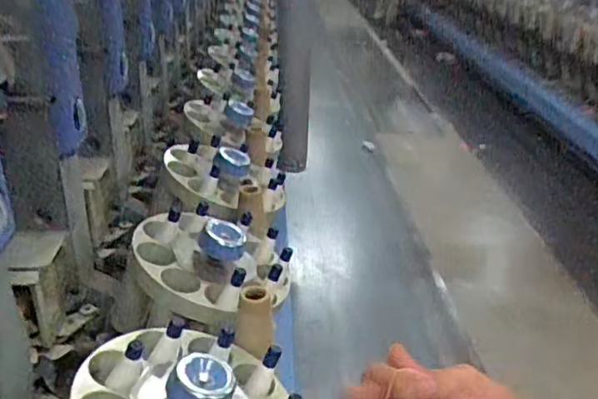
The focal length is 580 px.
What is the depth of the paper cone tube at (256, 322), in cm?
77.9
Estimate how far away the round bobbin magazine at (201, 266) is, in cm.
88.9
